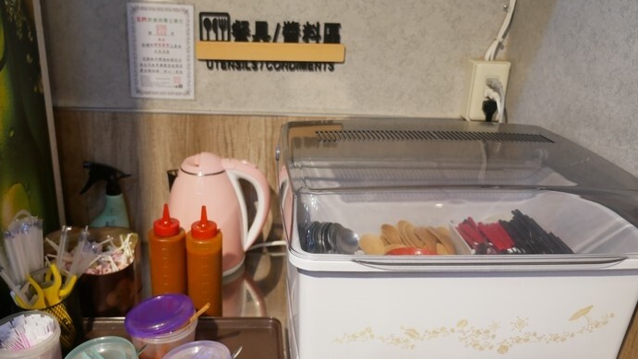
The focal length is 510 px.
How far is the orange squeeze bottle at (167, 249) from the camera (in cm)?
93.7
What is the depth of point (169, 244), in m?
0.902
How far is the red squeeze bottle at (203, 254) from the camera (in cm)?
93.4
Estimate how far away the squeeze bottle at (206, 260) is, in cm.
93.4
